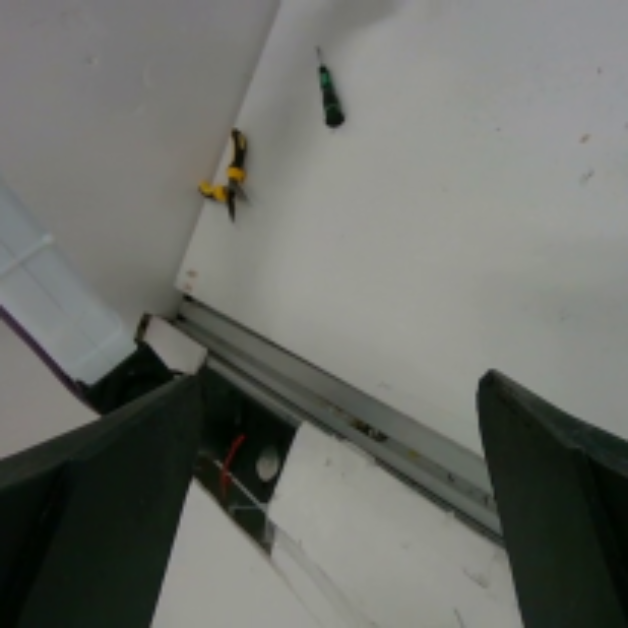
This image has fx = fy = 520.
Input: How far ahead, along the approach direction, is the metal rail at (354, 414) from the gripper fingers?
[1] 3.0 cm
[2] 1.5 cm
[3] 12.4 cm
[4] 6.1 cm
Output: [3]
